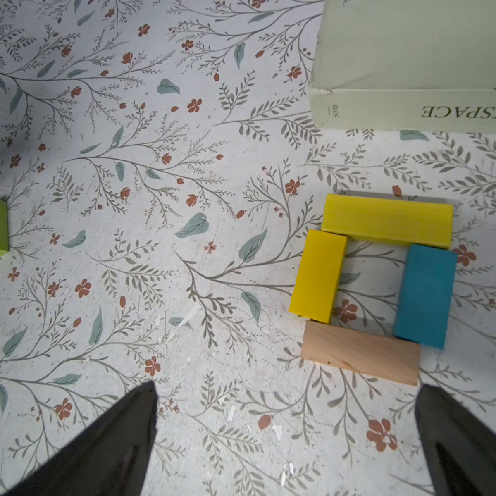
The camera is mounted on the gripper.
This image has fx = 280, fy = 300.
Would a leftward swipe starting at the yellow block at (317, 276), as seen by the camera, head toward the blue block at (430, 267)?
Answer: No
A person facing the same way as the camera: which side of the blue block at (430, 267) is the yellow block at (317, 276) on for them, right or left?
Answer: Left
